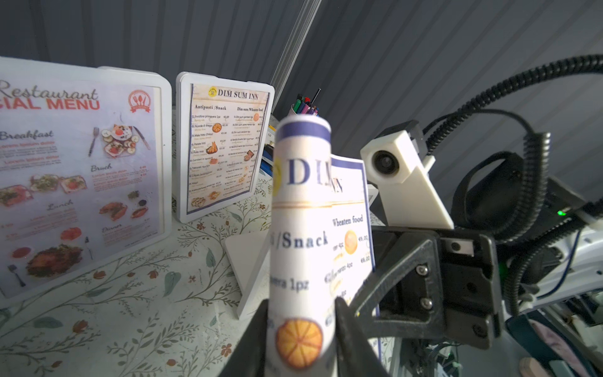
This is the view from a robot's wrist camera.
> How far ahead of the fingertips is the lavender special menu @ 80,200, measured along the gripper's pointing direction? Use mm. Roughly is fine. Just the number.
119
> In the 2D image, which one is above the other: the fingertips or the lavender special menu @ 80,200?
the lavender special menu @ 80,200
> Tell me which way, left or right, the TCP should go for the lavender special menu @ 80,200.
left
